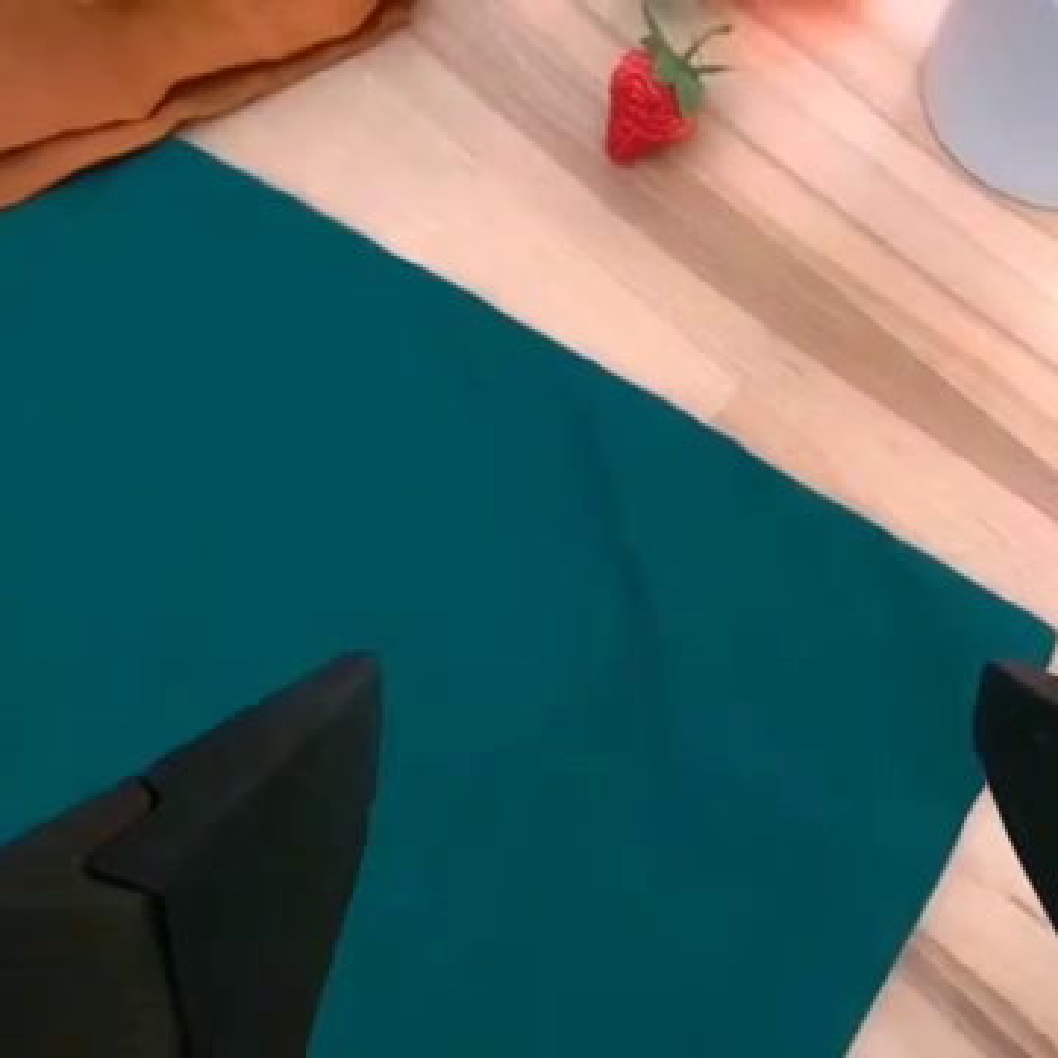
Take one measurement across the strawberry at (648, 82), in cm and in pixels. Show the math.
Physical size ≈ 2.9 cm
Edges: (616, 67), (698, 106)
Size in the image = √((698 - 616)² + (106 - 67)²) = 91 px
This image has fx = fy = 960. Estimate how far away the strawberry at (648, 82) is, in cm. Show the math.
Distance from the camera = focal length × physical size / size in the image = 960 × 2.9 / 91 = 30.6 cm
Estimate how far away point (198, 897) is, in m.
0.064
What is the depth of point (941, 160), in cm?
32.4
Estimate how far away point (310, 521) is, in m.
0.298
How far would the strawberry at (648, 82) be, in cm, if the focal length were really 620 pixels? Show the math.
Distance from the camera = focal length × physical size / size in the image = 620 × 2.9 / 91 = 19.8 cm
